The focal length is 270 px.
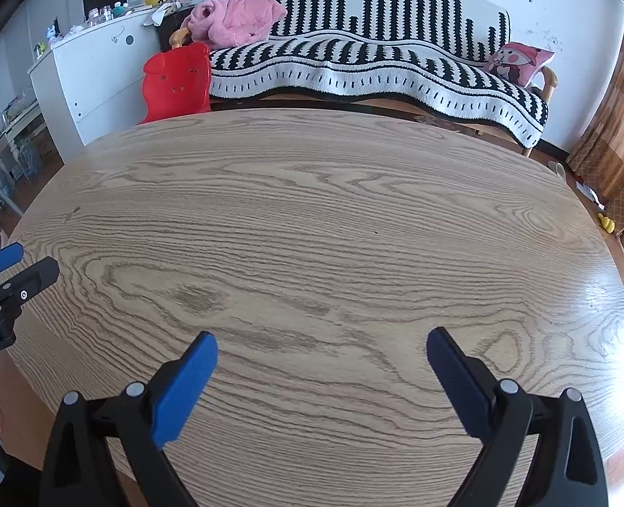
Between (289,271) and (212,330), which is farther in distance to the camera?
(289,271)

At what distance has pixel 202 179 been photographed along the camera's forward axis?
309 mm

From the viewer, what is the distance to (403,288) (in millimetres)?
212

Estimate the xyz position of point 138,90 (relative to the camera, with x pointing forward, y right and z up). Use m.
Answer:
(1.140, -1.074, 1.003)

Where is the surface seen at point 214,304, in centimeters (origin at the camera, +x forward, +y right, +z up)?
(20.6, -8.1, -4.1)

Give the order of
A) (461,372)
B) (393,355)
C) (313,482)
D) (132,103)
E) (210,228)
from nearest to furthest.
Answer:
(461,372), (313,482), (393,355), (210,228), (132,103)

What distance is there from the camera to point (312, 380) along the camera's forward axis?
16.9 cm

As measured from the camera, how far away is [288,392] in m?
0.164

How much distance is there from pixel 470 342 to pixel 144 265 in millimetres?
306

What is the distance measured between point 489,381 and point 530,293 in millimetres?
215

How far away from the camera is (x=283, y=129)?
1.243 ft

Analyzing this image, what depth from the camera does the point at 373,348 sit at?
182 millimetres

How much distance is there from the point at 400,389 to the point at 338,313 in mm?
75

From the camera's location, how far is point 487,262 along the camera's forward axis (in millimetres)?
226

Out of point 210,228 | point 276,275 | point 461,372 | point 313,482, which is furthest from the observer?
point 210,228

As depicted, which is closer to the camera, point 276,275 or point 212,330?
point 212,330

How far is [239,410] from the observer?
6.14 inches

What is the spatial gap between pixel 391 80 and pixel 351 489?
1.040 m

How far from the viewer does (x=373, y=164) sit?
318mm

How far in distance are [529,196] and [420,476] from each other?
39.4cm

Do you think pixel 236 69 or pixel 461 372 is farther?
pixel 236 69

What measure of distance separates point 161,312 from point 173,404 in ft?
0.519

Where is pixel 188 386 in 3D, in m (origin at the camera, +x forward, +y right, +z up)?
(0.079, -0.045, -0.047)
